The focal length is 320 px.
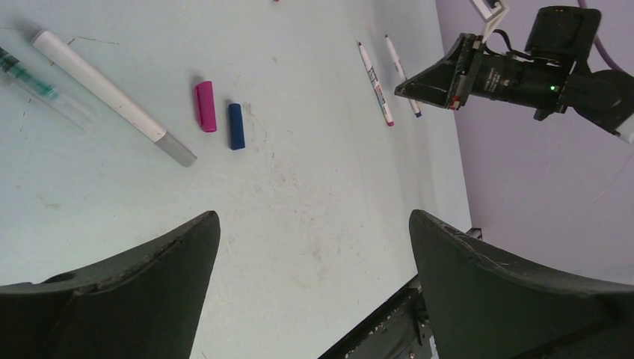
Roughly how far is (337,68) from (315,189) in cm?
17.0

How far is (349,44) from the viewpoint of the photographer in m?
0.451

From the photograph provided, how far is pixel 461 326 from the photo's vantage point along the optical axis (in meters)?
0.096

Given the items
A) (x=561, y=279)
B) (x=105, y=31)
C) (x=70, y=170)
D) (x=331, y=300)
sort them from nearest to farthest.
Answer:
(x=561, y=279)
(x=70, y=170)
(x=105, y=31)
(x=331, y=300)

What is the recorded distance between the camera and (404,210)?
0.518 metres

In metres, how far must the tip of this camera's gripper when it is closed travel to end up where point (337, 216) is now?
0.243

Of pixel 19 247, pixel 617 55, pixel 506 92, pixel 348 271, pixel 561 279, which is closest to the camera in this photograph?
pixel 561 279

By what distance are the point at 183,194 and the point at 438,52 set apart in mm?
672

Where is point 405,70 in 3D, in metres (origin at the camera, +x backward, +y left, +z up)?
(-0.580, -0.156, 0.198)

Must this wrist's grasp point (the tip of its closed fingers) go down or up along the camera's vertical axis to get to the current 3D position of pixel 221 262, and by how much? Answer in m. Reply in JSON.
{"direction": "down", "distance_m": 0.051}

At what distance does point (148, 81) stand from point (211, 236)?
163mm

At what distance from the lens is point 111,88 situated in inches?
8.51

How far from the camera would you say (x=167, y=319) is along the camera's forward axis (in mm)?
97

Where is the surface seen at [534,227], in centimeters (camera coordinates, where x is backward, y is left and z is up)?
(-73.4, -49.5, -10.9)

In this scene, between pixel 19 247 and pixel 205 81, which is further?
pixel 205 81

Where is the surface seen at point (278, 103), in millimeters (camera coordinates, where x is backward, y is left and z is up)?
(-337, 43, 80)

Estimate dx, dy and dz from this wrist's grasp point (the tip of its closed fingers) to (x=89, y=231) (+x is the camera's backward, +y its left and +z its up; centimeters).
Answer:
(-5.2, 14.3, -1.5)

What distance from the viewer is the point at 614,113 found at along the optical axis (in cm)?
36.0

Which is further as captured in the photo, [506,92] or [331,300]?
[506,92]

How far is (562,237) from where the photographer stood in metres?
0.702

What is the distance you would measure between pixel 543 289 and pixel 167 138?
24.6 centimetres

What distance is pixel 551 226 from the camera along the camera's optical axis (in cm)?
71.2

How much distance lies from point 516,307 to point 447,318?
0.041 m

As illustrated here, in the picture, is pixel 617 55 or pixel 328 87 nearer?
pixel 328 87

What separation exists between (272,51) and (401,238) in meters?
0.332

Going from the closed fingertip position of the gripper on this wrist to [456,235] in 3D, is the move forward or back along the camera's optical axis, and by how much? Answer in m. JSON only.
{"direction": "back", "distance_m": 0.042}

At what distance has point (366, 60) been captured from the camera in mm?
471
